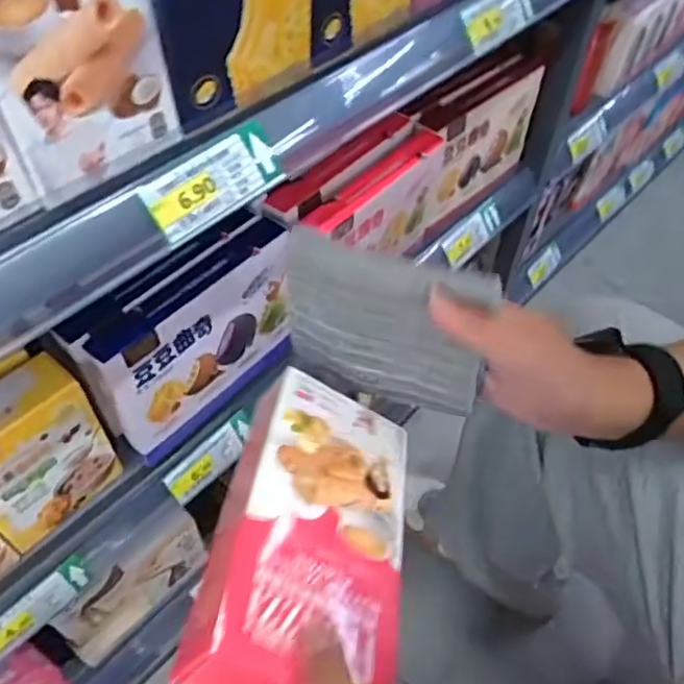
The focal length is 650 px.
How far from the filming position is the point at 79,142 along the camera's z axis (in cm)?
33.6

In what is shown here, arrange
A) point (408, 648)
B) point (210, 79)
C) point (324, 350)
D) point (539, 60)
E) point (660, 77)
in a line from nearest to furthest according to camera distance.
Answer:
1. point (210, 79)
2. point (324, 350)
3. point (539, 60)
4. point (408, 648)
5. point (660, 77)

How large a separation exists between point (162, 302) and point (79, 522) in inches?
7.74

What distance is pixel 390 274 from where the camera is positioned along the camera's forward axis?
0.35m

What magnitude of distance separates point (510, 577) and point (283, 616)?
56.8 cm

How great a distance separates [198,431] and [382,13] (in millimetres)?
365

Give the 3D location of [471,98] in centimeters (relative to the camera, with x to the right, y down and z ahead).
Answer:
(13.1, -24.6, 65.5)

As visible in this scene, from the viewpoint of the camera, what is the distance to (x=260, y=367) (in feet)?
1.93

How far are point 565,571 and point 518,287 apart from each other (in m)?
0.49

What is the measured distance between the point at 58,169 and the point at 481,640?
2.552 ft

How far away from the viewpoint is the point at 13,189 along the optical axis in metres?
0.33

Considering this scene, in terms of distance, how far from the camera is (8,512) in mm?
466

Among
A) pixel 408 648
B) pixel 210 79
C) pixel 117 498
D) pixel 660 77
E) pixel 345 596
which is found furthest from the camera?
pixel 660 77

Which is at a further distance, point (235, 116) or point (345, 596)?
point (235, 116)

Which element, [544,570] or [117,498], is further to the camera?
[544,570]

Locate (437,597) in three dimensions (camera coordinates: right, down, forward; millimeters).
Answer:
(128, 344, 873)

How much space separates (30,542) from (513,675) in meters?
0.62

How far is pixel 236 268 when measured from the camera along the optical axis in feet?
1.65

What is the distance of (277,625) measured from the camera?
0.28m

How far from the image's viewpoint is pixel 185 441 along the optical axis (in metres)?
0.57

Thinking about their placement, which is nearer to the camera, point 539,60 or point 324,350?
point 324,350

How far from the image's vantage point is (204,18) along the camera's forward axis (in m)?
0.35

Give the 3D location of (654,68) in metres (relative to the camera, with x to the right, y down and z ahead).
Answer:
(0.482, -0.423, 1.003)
